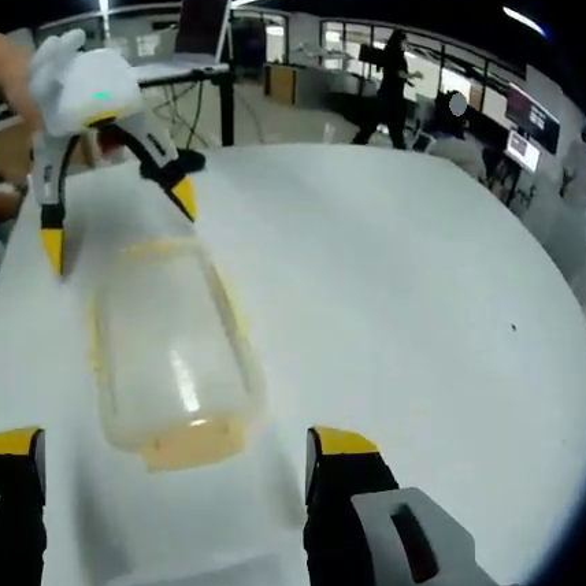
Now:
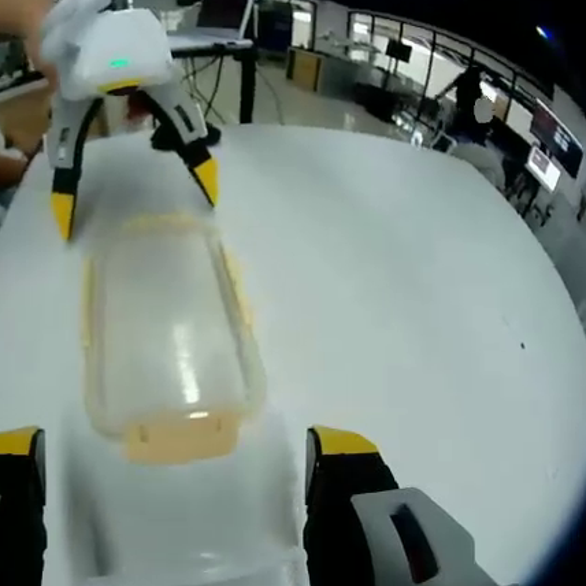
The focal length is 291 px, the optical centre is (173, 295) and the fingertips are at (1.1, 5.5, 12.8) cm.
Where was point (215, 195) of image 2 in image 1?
[195, 214]
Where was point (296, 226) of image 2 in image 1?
[282, 241]
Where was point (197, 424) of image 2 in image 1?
[205, 430]
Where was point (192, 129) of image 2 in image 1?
[164, 153]
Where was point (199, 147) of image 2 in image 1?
[178, 172]
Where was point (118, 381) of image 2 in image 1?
[125, 396]
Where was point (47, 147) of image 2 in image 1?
[32, 185]
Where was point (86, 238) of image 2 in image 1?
[80, 271]
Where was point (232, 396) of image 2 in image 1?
[234, 402]
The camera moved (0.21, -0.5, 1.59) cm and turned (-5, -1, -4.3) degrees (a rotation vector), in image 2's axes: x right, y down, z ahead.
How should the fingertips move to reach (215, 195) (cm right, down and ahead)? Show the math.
Match in image 1: (195, 214)
Lens distortion: small
Without the rotation = (195, 214) rotated by (5, 1, 4.3) degrees = (208, 188)
Shift in x = 208 - 215 = -7 px, too small to triangulate
Estimated depth ≈ 26.0 cm
Right of the camera ≈ 4.0 cm
Down from the camera ≈ -9.4 cm
Offset = (right, down, depth) - fingertips = (4.0, -9.4, 26.0) - (1.1, 5.5, 12.8) = (2.9, -14.9, 13.2) cm
Would closing now pinch that exact spot? no
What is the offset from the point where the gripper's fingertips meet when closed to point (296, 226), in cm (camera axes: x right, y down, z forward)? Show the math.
Match in image 1: (282, 241)
Lens distortion: too large to triangulate
Estimated depth ≈ 26.4 cm
Right of the camera ≈ 12.2 cm
Down from the camera ≈ -6.8 cm
Offset = (right, down, depth) - fingertips = (12.2, -6.8, 26.4) - (1.1, 5.5, 12.8) = (11.1, -12.3, 13.6) cm
Would closing now pinch that exact spot? no
